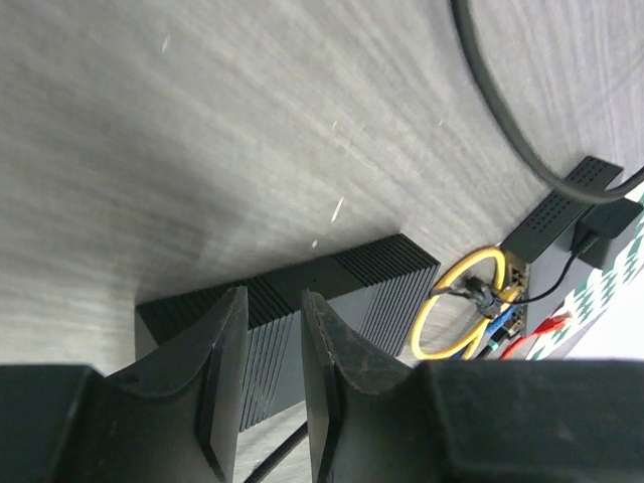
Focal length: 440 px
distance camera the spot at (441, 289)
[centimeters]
Roughly 29.7 cm.
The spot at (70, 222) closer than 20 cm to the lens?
Yes.
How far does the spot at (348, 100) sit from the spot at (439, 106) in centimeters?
Roughly 5.6 cm.
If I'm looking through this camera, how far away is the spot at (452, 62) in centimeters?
Roughly 18.5 cm.
